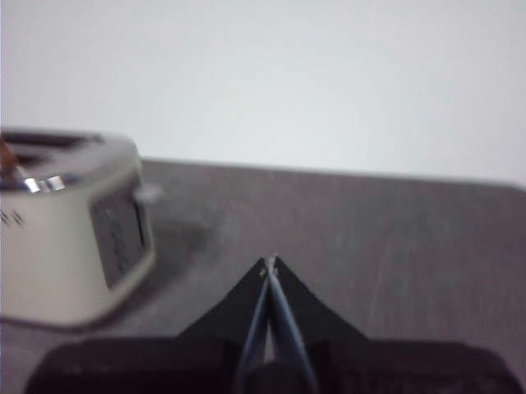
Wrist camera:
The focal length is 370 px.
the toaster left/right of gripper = left
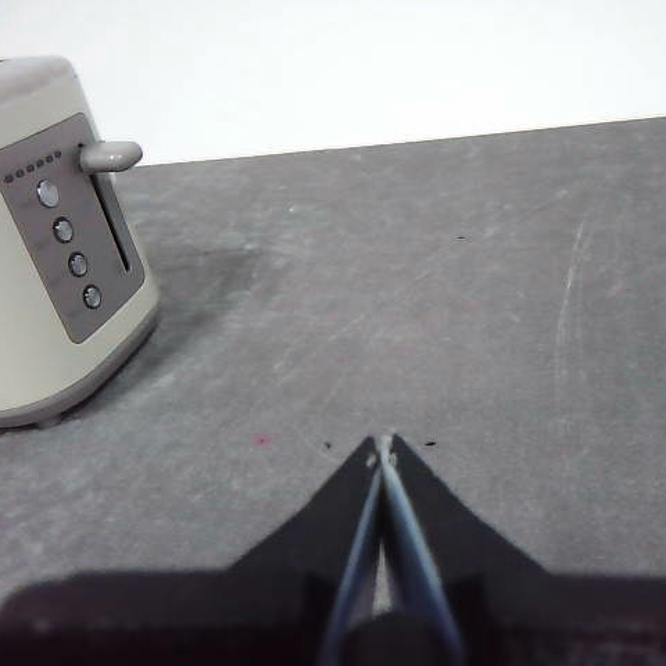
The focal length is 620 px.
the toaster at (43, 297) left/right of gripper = left
